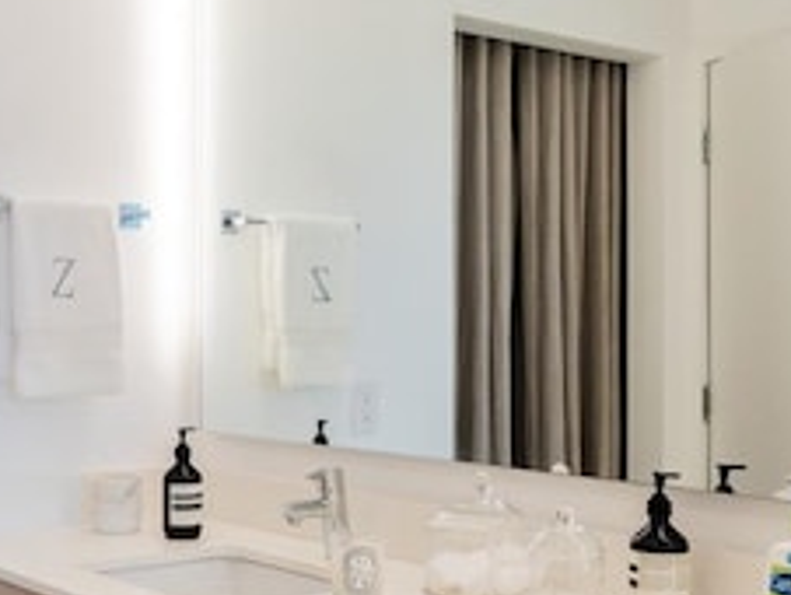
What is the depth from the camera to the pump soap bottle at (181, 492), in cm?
238.5
